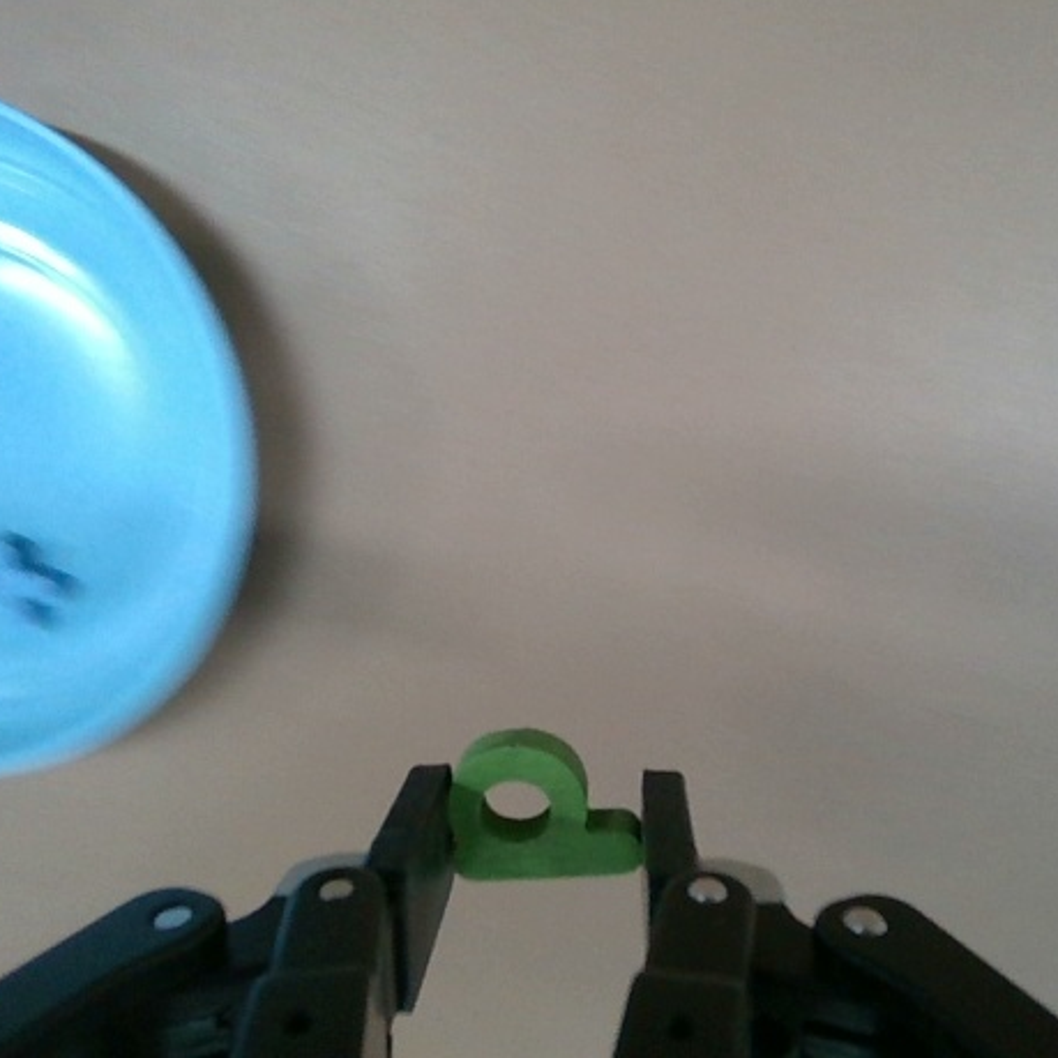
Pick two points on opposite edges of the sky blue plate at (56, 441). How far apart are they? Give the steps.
Physical span ≈ 17.9 cm
Edges: (55, 134), (55, 761)
Span in pixels = 761 - 134 = 627 px
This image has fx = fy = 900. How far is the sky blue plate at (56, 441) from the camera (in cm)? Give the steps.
Distance = focal length * physical span / span in pixels = 900 * 17.9 / 627 = 25.7 cm
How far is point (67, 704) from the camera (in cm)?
27.5
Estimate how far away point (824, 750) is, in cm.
28.9
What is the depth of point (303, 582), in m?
0.281
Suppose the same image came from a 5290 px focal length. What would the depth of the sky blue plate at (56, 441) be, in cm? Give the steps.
Distance = focal length * physical span / span in pixels = 5290 * 17.9 / 627 = 151.0 cm
